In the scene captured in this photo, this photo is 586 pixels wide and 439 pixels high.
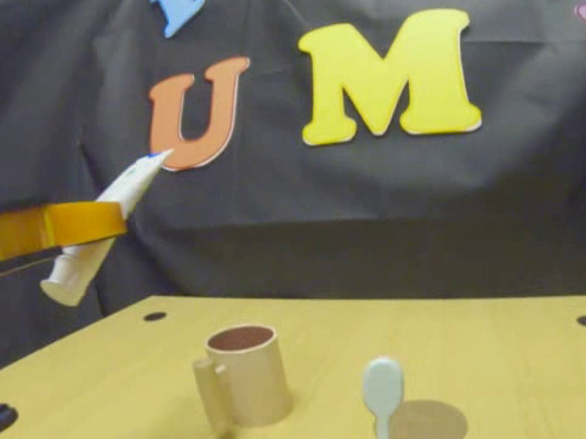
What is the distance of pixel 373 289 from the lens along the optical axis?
75.9 centimetres

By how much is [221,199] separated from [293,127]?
0.241 metres

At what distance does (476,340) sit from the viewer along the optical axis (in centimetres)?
49.9

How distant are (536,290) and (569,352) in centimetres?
24.6

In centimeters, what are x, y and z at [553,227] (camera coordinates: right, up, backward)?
(46.6, -0.1, -59.3)

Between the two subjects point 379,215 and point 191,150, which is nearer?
point 379,215

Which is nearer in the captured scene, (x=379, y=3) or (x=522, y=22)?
(x=522, y=22)

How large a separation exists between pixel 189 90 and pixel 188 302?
0.612 m

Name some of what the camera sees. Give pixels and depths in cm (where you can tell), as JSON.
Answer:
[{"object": "round brown coaster", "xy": [426, 426], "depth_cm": 32.2}, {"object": "pale toothbrush", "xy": [381, 399], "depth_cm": 12.1}, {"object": "toothpaste tube", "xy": [80, 268]}, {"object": "beige cup", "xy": [244, 388], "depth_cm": 37.5}]

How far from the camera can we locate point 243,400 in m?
0.373

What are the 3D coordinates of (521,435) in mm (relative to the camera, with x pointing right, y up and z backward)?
(206, -230, -266)

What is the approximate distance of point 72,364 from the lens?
0.620 metres

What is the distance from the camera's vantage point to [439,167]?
0.687m

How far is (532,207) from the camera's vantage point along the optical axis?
1.996 feet

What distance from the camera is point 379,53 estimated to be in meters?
0.755

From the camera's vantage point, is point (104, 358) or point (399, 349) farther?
point (104, 358)

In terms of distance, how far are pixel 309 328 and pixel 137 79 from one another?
987mm

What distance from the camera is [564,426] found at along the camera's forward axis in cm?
25.7
